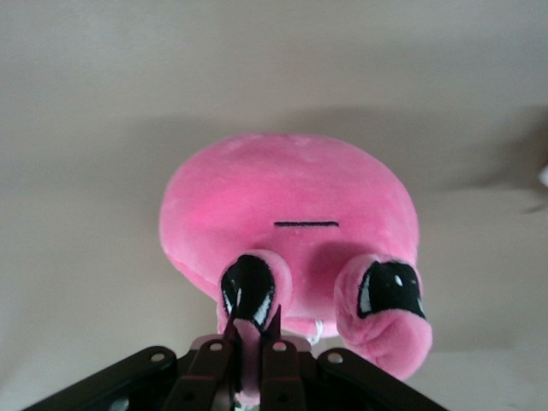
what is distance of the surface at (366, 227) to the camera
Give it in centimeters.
19.4 cm
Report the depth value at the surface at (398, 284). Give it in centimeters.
15.7 cm
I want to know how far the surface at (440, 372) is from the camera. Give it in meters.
0.670 m
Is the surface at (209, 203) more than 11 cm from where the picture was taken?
yes
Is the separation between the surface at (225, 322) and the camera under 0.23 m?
yes
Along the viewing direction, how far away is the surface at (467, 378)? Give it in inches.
26.9 in
